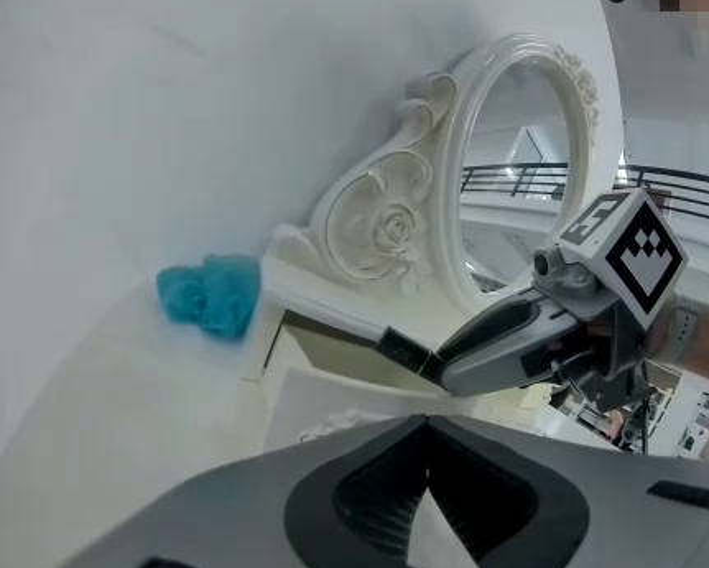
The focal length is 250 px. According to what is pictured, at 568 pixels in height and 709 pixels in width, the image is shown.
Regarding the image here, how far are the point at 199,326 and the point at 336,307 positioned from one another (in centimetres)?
15.0

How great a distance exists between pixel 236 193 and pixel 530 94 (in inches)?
23.40

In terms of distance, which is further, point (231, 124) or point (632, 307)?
point (231, 124)

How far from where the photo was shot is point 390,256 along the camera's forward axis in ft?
1.07

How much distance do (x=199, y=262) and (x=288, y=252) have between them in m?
0.10

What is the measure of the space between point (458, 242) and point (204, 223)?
33.7 cm

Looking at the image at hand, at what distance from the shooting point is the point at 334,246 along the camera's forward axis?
0.30 meters

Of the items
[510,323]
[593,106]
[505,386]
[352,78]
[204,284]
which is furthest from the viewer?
[593,106]

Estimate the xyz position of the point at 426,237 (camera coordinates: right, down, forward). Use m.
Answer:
(0.104, -0.069, 0.351)

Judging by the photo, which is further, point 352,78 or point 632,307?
point 352,78

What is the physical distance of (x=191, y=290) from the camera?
0.792ft

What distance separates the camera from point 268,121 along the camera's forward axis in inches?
10.68

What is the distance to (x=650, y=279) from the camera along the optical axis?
8.1 centimetres

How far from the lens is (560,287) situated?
138 mm

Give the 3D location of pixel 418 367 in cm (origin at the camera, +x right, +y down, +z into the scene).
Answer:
(4.6, 6.4, 17.6)

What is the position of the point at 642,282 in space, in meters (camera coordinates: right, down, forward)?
(0.162, -0.003, 0.083)

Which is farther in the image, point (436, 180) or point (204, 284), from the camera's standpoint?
point (436, 180)

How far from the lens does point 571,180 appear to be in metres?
0.49

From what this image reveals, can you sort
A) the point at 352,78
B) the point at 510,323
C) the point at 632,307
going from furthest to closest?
1. the point at 352,78
2. the point at 510,323
3. the point at 632,307

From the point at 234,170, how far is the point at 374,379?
0.911 ft

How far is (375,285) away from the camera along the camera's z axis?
34.1 cm

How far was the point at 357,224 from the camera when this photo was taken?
304 millimetres

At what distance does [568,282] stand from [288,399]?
0.18 m
